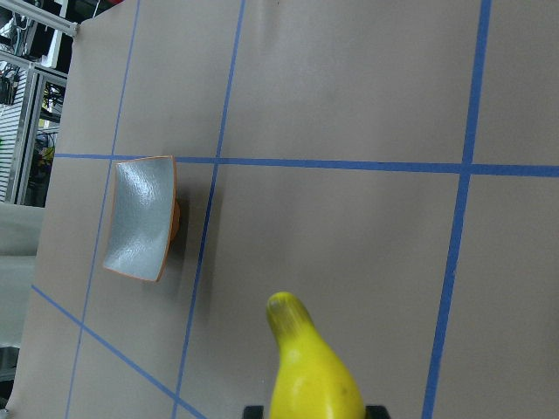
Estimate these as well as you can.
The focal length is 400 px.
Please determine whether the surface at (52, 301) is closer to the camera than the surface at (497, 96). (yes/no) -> No
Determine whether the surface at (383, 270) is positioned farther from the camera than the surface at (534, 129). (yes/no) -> Yes
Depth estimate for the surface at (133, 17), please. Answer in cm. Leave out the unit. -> 96.6
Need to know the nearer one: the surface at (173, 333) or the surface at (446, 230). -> surface at (446, 230)
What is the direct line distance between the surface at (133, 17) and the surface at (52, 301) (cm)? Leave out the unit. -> 77.1
